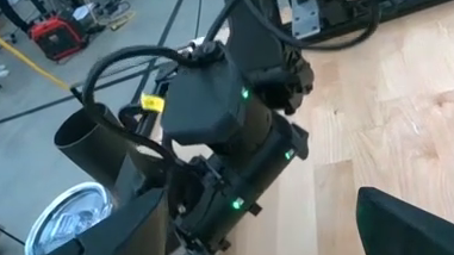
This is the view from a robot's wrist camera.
> Tell me the sideways distance I'd have to cover to line up with the dark tumbler.
[a] right 0.170 metres [b] left 0.170 metres
b
> Tell me whether the jaws would still fall short of the dark tumbler once pushed 0.1 metres along their axis.
[a] Yes [b] No
a
